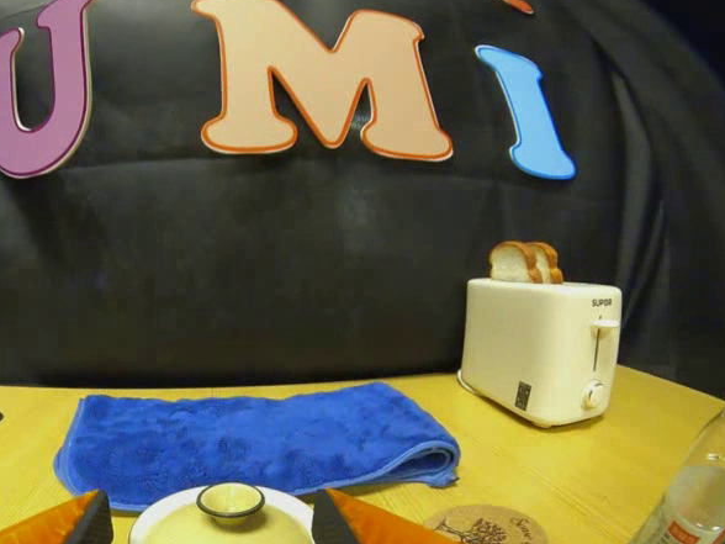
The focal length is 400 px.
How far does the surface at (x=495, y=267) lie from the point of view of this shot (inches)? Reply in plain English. The surface at (x=495, y=267) is at a depth of 20.0 in.
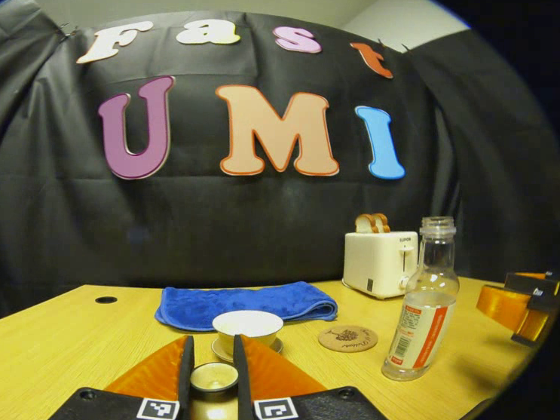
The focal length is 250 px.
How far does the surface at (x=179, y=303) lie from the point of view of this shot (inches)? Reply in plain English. The surface at (x=179, y=303) is at a depth of 14.7 in.
